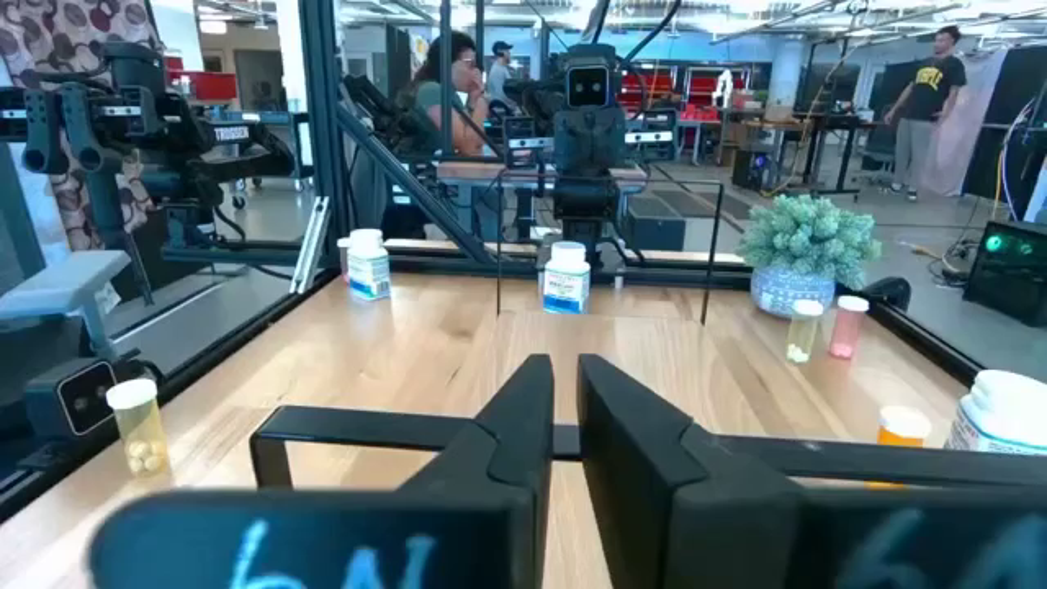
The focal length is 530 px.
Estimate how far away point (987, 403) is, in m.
0.332
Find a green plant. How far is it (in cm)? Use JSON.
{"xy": [808, 238], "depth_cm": 59.7}
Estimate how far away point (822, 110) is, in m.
4.104
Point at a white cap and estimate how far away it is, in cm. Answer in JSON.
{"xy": [133, 393], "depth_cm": 34.5}
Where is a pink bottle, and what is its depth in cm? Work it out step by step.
Location: (853, 305)
Opposite edges: (843, 356), (854, 297)
Span in pixels = √((854 − 843)² + (356 − 297)²) = 60 px
True span ≈ 6.4 cm
Depth = focal length × true span / span in pixels = 530 × 6.4 / 60 = 56.5 cm
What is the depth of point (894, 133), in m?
4.070
